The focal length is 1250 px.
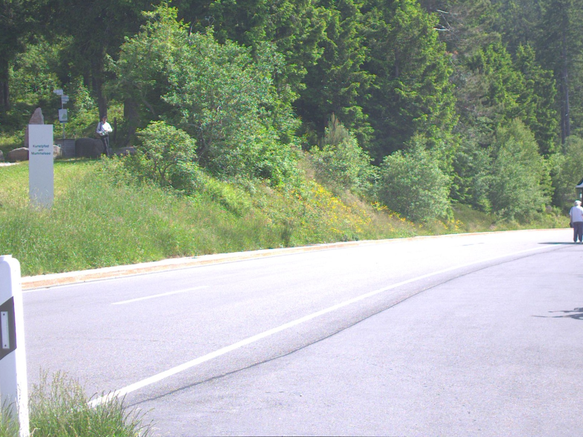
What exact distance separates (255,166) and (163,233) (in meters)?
15.7

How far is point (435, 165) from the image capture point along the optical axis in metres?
69.1

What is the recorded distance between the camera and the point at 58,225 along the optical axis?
101ft

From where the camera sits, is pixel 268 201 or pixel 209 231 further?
pixel 268 201

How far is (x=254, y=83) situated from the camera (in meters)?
49.4

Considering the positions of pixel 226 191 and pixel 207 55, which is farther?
pixel 207 55

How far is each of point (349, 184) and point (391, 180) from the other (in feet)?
23.8

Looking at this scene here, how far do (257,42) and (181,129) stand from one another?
45.5 feet

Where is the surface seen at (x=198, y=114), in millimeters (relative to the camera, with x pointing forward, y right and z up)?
(46380, -3465, 3857)

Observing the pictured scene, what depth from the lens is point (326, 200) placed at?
188ft

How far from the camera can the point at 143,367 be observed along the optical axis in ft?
36.2

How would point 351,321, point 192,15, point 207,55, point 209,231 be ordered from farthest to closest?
point 192,15, point 207,55, point 209,231, point 351,321

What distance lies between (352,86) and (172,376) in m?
65.3

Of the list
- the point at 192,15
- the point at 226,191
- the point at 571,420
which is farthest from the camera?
the point at 192,15

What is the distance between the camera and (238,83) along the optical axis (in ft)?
160

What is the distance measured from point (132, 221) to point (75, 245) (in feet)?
14.6

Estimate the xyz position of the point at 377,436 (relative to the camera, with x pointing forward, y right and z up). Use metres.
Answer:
(7.74, 0.53, -1.34)

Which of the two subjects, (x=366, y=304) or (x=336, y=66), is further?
(x=336, y=66)

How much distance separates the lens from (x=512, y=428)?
26.6 feet

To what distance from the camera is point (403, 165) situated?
6927cm

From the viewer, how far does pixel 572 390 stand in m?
9.65

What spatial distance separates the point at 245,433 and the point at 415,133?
224 ft

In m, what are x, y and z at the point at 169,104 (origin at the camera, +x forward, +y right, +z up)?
(48.75, -4.75, 4.42)
